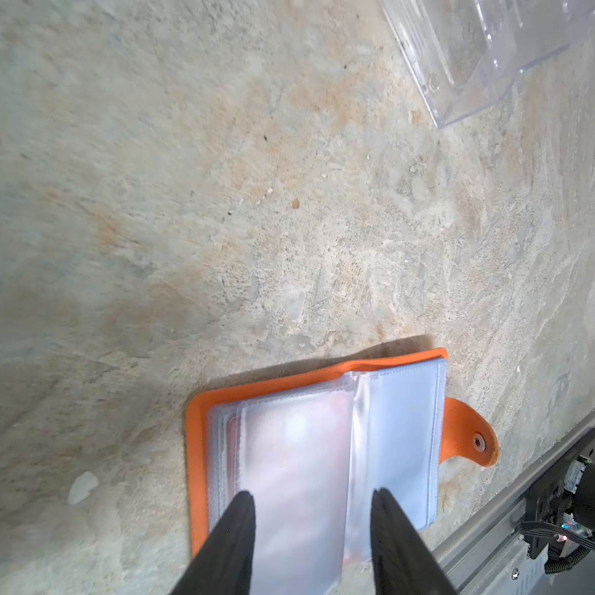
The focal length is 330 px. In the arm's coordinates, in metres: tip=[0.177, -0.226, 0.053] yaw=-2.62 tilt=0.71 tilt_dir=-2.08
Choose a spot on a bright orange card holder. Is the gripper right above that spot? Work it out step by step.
Bright orange card holder: at (469, 439)
Where the gripper would land: (249, 453)
Gap right in the picture ≈ 0.141 m
Gap up in the picture ≈ -0.032 m, ignoring height (the point only appears above the landing spot because of the viewpoint)
Picture right, in the arm's axes = (cos(yaw), sin(yaw)) = (cos(-2.62), sin(-2.62)) = (-0.867, -0.498)
Picture up, in the arm's axes = (-sin(yaw), cos(yaw)) = (0.498, -0.867)
Move = gap right · picture right + gap up · picture up = 0.141 · (-0.867, -0.498) + (-0.032) · (0.498, -0.867) = (-0.138, -0.042) m
New position = tip + move = (0.177, -0.226) + (-0.138, -0.042) = (0.039, -0.268) m
Length of the move = √((-0.138)² + (-0.042)²) = 0.144 m
Lined up (within 0.02 m)? 0.144 ≥ 0.02, so no
